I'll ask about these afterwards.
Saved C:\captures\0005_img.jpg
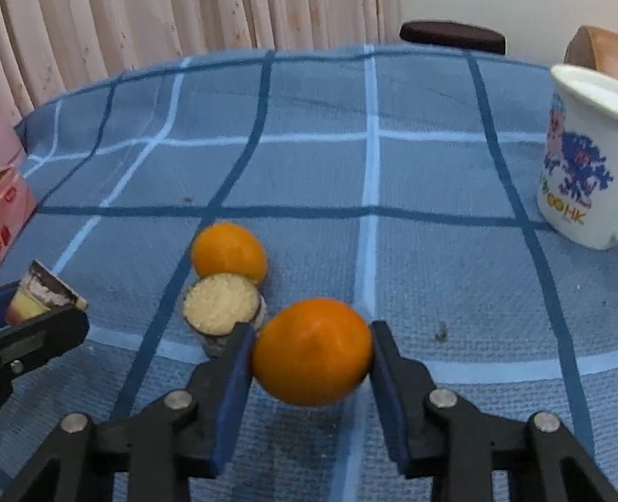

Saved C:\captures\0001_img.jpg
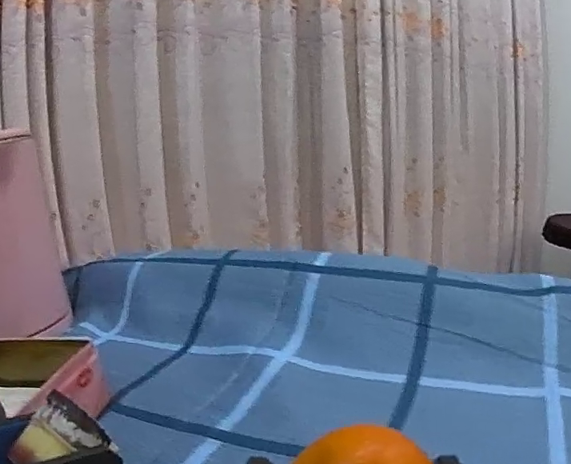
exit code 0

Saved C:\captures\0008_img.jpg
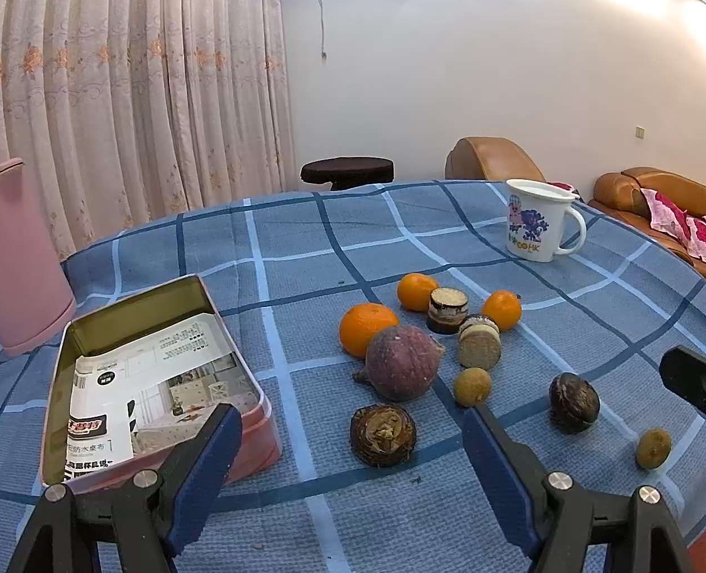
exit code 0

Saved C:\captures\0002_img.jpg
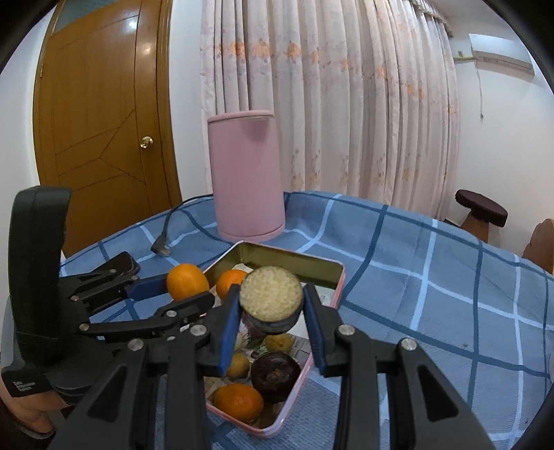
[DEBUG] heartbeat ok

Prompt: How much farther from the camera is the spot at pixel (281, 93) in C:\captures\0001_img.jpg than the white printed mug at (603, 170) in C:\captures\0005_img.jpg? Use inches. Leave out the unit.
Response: 50.2

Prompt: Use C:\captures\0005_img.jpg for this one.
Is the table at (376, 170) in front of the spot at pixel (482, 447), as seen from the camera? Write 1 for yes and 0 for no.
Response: 0

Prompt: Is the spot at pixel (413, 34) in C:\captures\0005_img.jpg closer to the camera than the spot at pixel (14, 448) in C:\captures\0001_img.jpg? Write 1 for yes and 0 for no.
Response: 0

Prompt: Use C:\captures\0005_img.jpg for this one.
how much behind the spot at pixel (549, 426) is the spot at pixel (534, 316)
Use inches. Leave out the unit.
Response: 3.5

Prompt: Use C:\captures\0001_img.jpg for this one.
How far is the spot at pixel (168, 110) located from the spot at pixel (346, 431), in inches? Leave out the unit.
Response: 48.8

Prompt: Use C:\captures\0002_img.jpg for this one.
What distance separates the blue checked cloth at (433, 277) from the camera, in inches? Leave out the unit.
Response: 10.0

